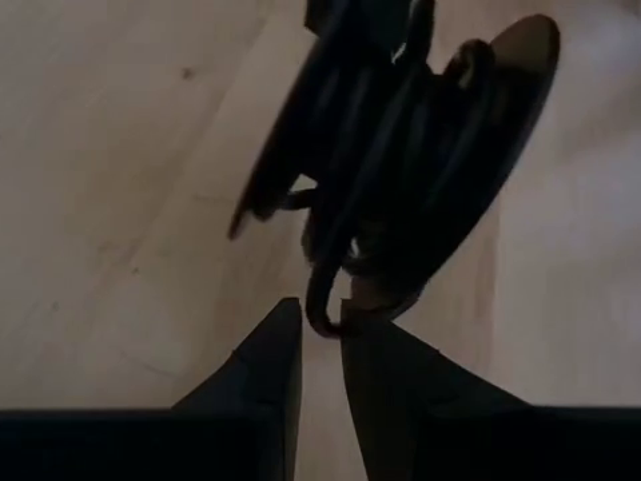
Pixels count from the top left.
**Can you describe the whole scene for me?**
Two dark gripper fingers reach up from the bottom of a dim, slightly blurry picture. Just above their tips is a dark, flat-sided spool wound with thick black cord, tilted at an angle. Behind it is a pale surface that looks like wood, with a few small dark marks.

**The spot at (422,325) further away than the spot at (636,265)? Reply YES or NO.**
NO

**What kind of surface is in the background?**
A pale, wood-like surface

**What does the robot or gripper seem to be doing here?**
Gripping or handling a spool of cord

